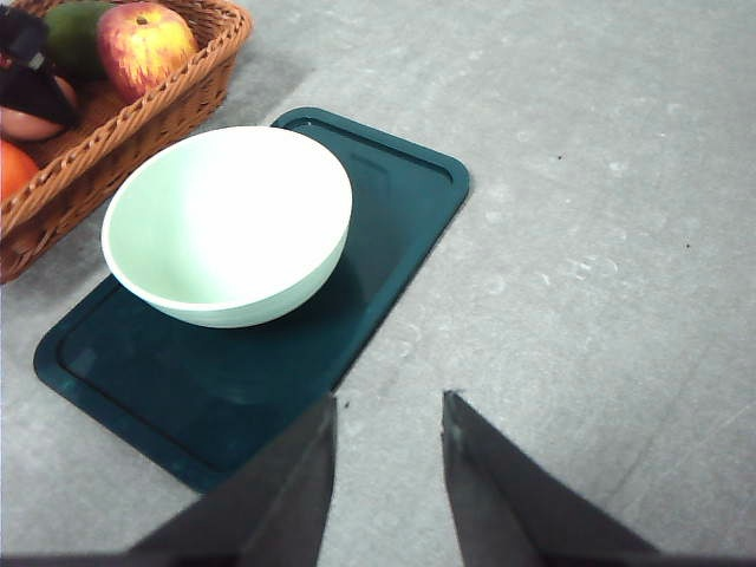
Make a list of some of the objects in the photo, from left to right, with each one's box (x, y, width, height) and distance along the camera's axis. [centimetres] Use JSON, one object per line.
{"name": "brown wicker basket", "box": [0, 0, 253, 282], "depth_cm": 32.9}
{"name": "brown egg", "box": [0, 77, 77, 65], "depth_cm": 38.3}
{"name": "orange fruit", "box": [0, 139, 38, 63], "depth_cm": 33.2}
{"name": "dark green tray", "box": [34, 107, 435, 384], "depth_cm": 29.1}
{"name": "green avocado", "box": [44, 0, 71, 80], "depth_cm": 41.3}
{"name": "red yellow apple", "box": [97, 1, 100, 102], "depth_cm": 37.2}
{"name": "light green bowl", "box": [102, 126, 250, 201], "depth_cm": 34.1}

